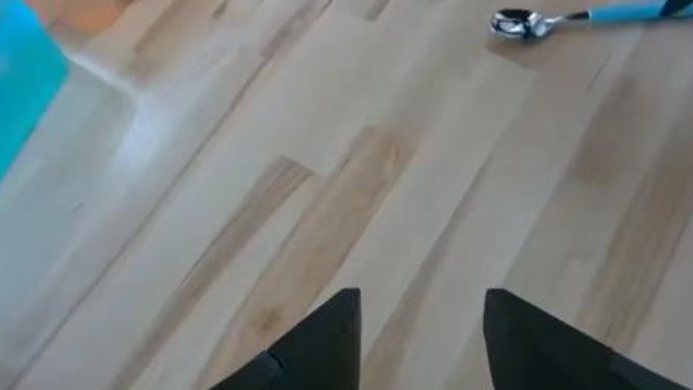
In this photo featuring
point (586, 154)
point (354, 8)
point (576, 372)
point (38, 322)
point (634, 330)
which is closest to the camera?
point (576, 372)

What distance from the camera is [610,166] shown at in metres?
0.302

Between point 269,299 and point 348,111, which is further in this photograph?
point 348,111

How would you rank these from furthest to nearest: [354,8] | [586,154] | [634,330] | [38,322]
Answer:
[354,8]
[38,322]
[586,154]
[634,330]

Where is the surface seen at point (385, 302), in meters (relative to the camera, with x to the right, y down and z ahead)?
(0.025, 0.066, 0.299)

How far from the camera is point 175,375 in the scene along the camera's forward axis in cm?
30.9

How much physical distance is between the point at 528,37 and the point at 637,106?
0.090m

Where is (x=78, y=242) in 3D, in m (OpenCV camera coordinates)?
(-0.194, 0.035, 0.365)

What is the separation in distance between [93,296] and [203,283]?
0.081 metres

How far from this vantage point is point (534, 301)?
28.0 centimetres

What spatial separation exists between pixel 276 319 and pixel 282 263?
37 millimetres

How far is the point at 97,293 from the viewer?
1.132ft

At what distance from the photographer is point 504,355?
3.50 inches

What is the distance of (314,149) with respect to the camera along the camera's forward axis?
0.354 metres

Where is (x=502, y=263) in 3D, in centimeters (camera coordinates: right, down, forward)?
(9.6, 4.2, 29.3)

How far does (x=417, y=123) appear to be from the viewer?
34.4 centimetres

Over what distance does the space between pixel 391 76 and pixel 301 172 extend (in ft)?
0.320

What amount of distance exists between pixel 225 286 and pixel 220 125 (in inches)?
4.92

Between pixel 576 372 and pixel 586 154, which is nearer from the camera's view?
pixel 576 372

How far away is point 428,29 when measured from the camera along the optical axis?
1.230 ft

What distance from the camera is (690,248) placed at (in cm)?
27.2

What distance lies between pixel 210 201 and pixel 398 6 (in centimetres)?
20.7

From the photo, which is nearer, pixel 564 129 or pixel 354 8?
pixel 564 129
